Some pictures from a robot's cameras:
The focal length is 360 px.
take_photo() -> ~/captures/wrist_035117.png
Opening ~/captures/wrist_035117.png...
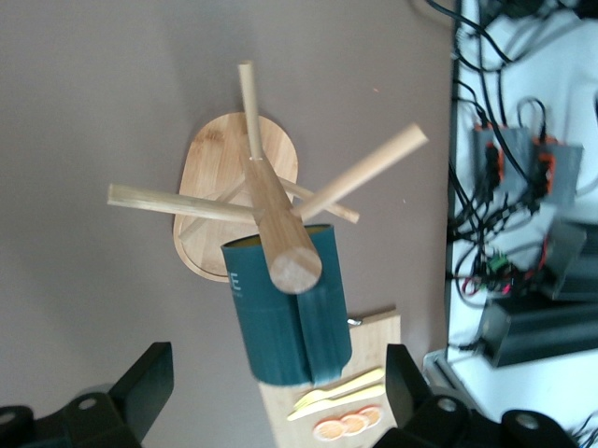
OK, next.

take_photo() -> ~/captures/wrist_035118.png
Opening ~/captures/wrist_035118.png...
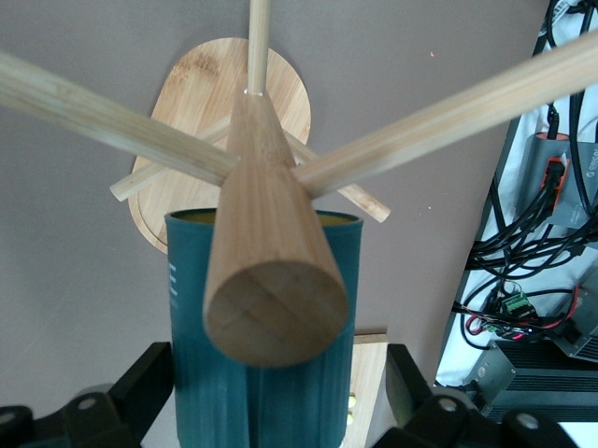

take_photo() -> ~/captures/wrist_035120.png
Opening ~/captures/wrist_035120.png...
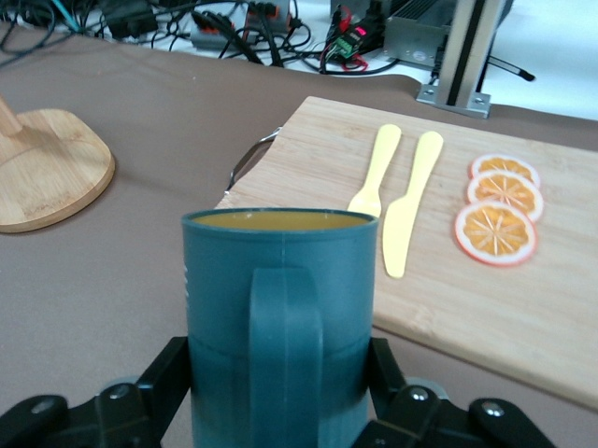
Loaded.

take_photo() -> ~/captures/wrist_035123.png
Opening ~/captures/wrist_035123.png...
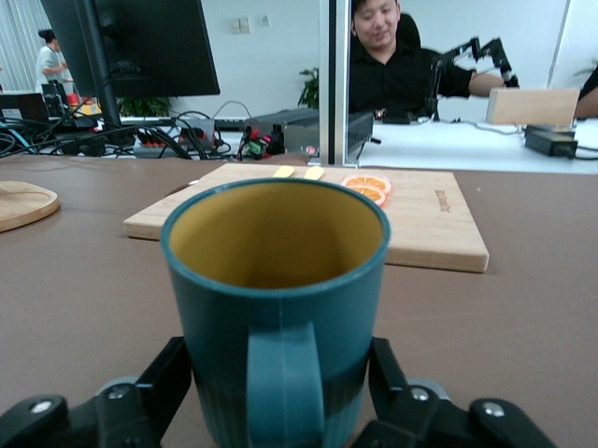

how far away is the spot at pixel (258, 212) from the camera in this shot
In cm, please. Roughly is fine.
Somewhere near 17 cm.
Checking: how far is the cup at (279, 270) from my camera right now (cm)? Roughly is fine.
It's about 19 cm away.
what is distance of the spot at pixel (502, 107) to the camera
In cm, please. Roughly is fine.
I'd say 101 cm.
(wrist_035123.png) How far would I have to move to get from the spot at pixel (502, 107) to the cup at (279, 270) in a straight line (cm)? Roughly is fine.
It comes to 106 cm.
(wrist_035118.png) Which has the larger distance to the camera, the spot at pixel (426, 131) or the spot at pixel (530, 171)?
The spot at pixel (530, 171), by depth.
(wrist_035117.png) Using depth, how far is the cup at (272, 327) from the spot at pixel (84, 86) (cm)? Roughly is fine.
roughly 32 cm
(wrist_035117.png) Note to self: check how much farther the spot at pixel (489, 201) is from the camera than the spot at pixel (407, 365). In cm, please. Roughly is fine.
Estimated 39 cm.
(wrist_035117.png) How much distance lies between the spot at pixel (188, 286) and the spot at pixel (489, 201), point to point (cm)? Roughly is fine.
44 cm
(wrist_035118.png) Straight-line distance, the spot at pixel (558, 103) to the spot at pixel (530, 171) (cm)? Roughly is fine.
Estimated: 7 cm.
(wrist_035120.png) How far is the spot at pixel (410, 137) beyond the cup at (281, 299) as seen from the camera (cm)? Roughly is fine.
Something like 26 cm.
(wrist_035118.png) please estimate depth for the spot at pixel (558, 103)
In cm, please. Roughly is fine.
It's about 36 cm away.
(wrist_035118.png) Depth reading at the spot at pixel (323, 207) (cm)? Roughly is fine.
Maybe 38 cm.
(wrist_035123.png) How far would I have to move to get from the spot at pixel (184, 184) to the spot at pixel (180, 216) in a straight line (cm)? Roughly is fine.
That's roughly 40 cm.
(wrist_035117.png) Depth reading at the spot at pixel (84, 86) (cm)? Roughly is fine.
The camera is 36 cm from the spot at pixel (84, 86).
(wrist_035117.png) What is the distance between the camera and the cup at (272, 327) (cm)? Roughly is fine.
Close to 22 cm.
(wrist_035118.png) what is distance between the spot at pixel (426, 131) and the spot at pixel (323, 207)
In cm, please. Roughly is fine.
Around 30 cm.
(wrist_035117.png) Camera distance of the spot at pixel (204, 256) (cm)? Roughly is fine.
About 46 cm from the camera.
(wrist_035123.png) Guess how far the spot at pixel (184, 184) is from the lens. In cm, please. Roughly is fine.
52 cm.
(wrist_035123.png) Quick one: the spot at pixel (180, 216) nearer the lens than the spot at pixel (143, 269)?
yes
